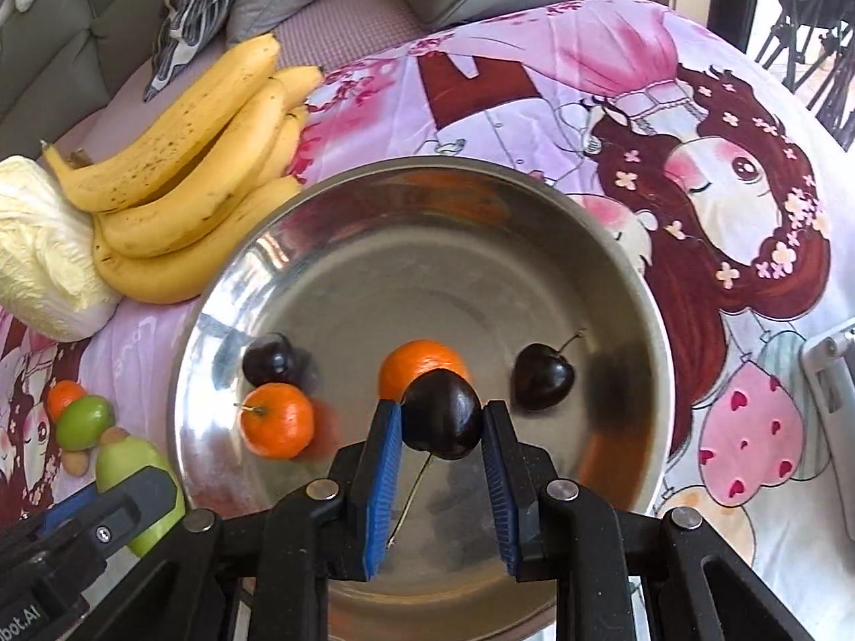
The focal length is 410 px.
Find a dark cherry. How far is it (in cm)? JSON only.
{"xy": [441, 406], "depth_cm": 11.4}
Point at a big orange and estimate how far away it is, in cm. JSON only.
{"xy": [415, 358], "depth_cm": 16.4}
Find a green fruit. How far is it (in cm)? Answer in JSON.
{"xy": [120, 458], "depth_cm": 11.7}
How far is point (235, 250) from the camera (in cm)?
21.1
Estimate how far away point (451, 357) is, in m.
0.168
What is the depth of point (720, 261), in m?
0.175
